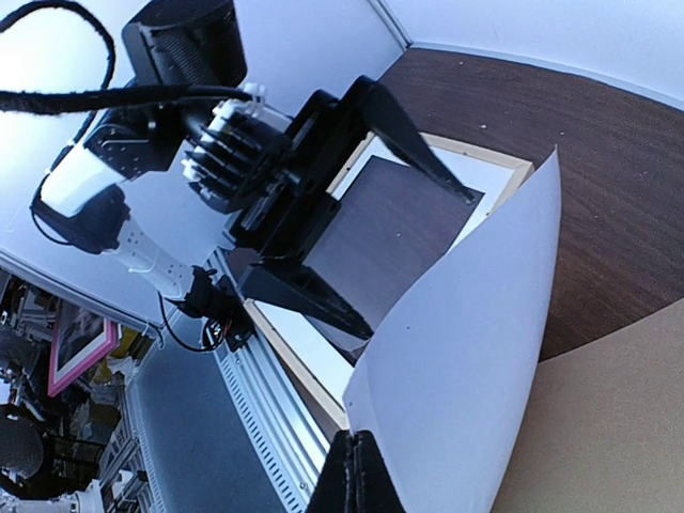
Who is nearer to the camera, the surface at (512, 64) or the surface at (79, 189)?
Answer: the surface at (79, 189)
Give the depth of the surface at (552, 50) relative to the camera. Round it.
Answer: 51 cm
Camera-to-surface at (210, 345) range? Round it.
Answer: 72 cm
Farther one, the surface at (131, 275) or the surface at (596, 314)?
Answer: the surface at (131, 275)
